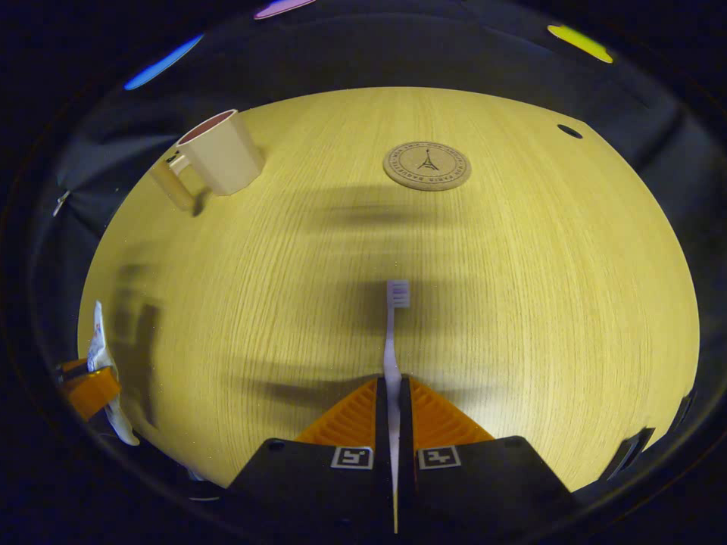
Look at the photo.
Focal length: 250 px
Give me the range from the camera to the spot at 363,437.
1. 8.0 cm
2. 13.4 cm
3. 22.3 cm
1
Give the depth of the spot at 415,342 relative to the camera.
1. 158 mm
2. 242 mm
1
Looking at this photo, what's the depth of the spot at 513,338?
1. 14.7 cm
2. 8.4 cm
1
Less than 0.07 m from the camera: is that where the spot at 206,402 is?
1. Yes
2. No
2
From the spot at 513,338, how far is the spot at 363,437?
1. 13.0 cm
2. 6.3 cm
1
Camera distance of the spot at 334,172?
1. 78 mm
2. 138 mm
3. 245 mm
3
